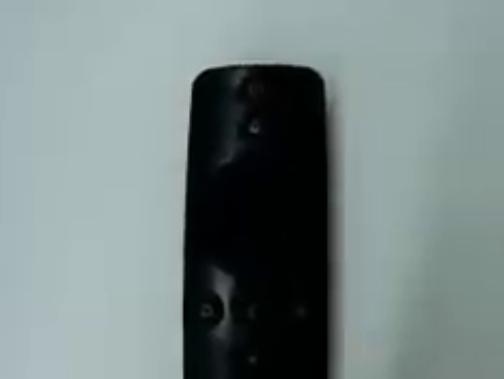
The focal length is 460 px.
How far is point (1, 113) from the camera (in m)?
0.137
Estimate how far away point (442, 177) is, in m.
0.129
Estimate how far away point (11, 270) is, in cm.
13.3
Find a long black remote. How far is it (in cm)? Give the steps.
Location: (257, 125)
Endpoints: (184, 330), (328, 330)
Apparent size = 328 − 184 = 144 px
Physical size ≈ 3.6 cm
Depth = focal length × physical size / apparent size = 460 × 3.6 / 144 = 11.5 cm
